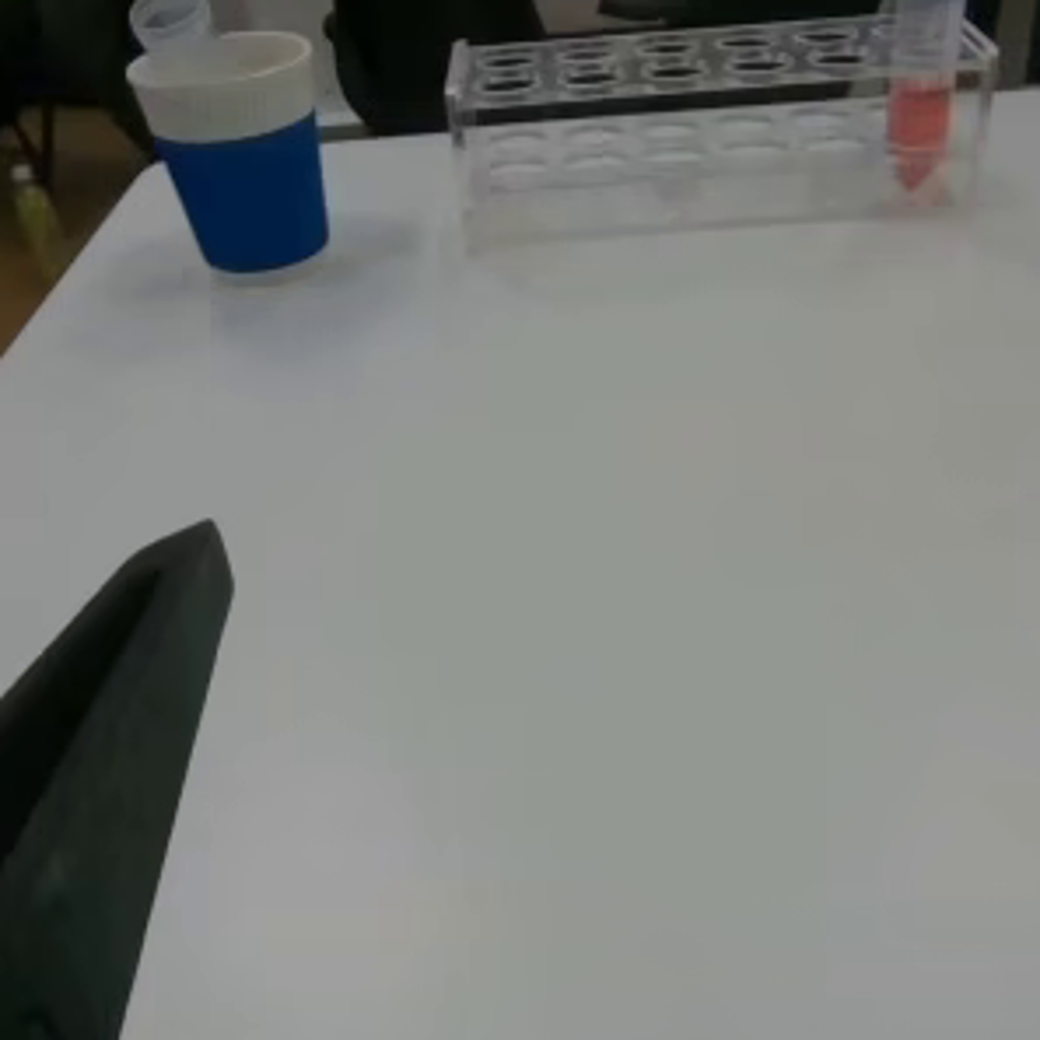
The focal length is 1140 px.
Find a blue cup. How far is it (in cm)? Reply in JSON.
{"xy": [225, 89], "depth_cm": 44.8}
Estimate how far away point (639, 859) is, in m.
0.270
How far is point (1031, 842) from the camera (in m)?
0.266
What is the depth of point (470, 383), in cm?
43.4
